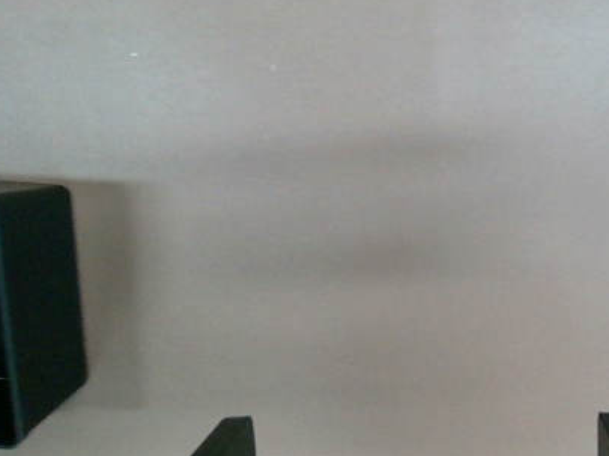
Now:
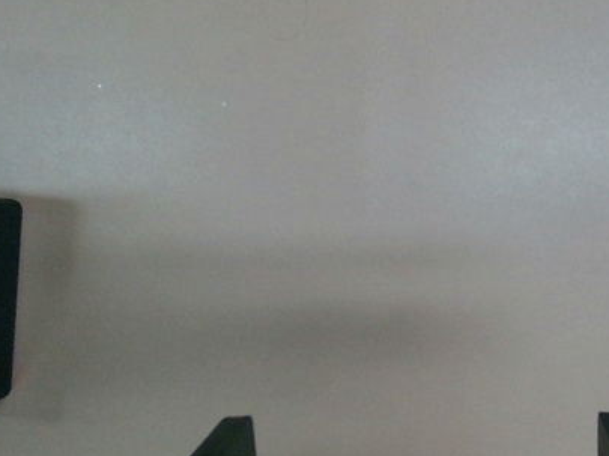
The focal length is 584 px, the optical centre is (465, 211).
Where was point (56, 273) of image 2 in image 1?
[115, 260]
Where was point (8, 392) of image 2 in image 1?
[83, 382]
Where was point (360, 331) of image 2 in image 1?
[441, 309]
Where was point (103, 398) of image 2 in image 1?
[178, 383]
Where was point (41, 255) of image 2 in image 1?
[97, 242]
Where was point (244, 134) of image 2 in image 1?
[298, 100]
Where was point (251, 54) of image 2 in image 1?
[299, 7]
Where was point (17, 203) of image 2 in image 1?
[64, 189]
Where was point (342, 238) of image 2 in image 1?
[415, 211]
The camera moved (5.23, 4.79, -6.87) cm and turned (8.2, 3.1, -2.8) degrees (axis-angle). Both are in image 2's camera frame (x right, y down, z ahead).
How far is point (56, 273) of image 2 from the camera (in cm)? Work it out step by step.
Match in image 1: (115, 260)
Lens distortion: small
With the camera's turn undone = (115, 260) rotated by (-8.2, -3.1, 2.8) degrees = (58, 330)
Parallax in y = 330 - 273 = 57 px
Pixels from centre = 330 - 211 = 119 px
Depth = (focal length × move down - pixels from centre × move ahead) / parallax = (584 × 4.79 - 119 × (-6.87)) / 57 = (2797.36 - (-817.53)) / 57 = 3614.89 / 57 = 63.4 cm
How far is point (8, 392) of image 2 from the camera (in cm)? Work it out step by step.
Match in image 1: (83, 382)
Lens distortion: too large to triangulate
Estimated depth ≈ 64.1 cm
